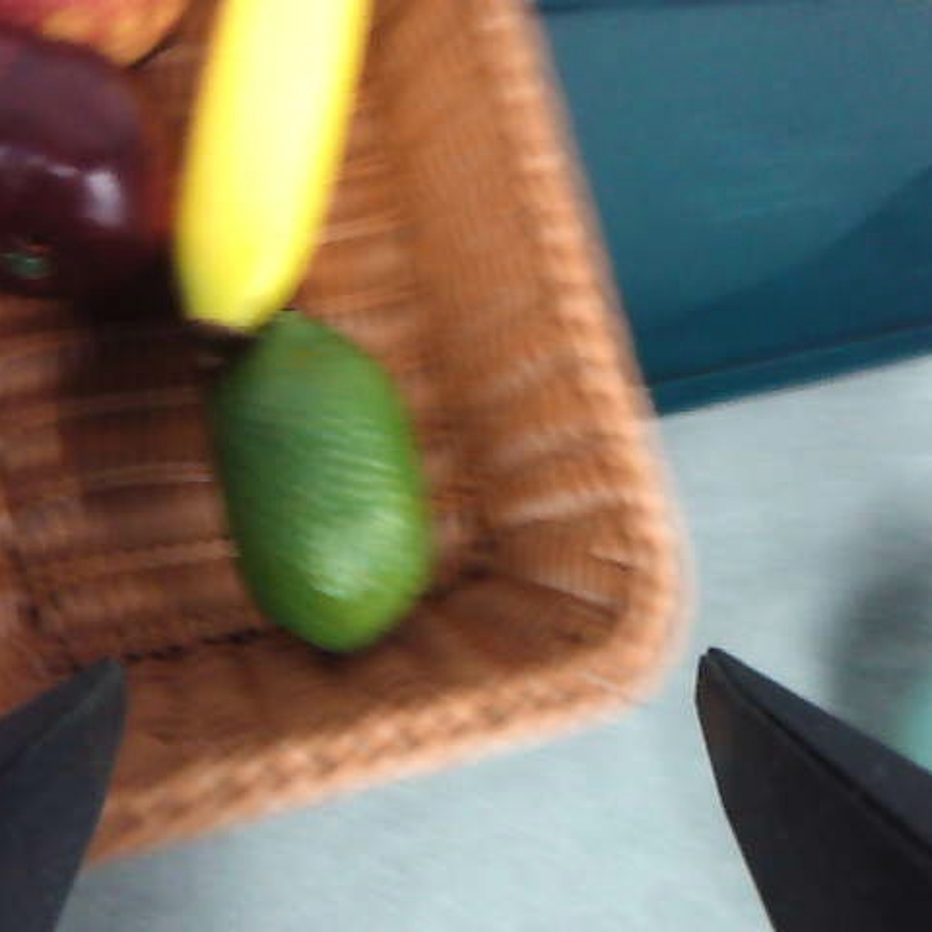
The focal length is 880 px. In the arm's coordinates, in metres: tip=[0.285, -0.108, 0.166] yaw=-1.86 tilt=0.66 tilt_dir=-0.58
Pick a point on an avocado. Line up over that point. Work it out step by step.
Avocado: pixel (321, 484)
Going straight down, the gripper lands at: (336, 694)
Offset right in the image ≈ -0.007 m
Offset up in the image ≈ 0.048 m
Image right, in the arm's axes = (cos(yaw), sin(yaw)) = (cos(-1.86), sin(-1.86)) = (-0.285, -0.958)
Image up, in the arm's axes = (-sin(yaw), cos(yaw)) = (0.958, -0.285)
Move = offset right * image right + offset up * image up = -0.007 * (-0.285, -0.958) + 0.048 * (0.958, -0.285) = (0.048, -0.007) m
New position = tip + move = (0.285, -0.108) + (0.048, -0.007) = (0.333, -0.115) m
Distance to move = sqrt(0.048^2 + (-0.007)^2) = 0.049 m
Lined up before the move (within 0.02 m)? 0.049 >= 0.02, so no
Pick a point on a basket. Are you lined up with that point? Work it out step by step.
Basket: pixel (593, 484)
Going straight down, the gripper lands at: (336, 694)
Offset right in the image ≈ 0.066 m
Offset up in the image ≈ 0.054 m
Image right, in the arm's axes = (cos(yaw), sin(yaw)) = (cos(-1.86), sin(-1.86)) = (-0.285, -0.958)
Image up, in the arm's axes = (-sin(yaw), cos(yaw)) = (0.958, -0.285)
Move = offset right * image right + offset up * image up = 0.066 * (-0.285, -0.958) + 0.054 * (0.958, -0.285) = (0.033, -0.079) m
New position = tip + move = (0.285, -0.108) + (0.033, -0.079) = (0.318, -0.187) m
Distance to move = sqrt(0.033^2 + (-0.079)^2) = 0.086 m
Lined up (within 0.02 m)? 0.086 >= 0.02, so no
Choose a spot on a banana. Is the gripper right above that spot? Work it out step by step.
Banana: pixel (263, 146)
Going straight down, the gripper lands at: (336, 694)
Offset right in the image ≈ -0.023 m
Offset up in the image ≈ 0.141 m
Image right, in the arm's axes = (cos(yaw), sin(yaw)) = (cos(-1.86), sin(-1.86)) = (-0.285, -0.958)
Image up, in the arm's axes = (-sin(yaw), cos(yaw)) = (0.958, -0.285)
Move = offset right * image right + offset up * image up = -0.023 * (-0.285, -0.958) + 0.141 * (0.958, -0.285) = (0.142, -0.018) m
New position = tip + move = (0.285, -0.108) + (0.142, -0.018) = (0.427, -0.126) m
Distance to move = sqrt(0.142^2 + (-0.018)^2) = 0.143 m
Lined up (within 0.02 m)? 0.143 >= 0.02, so no
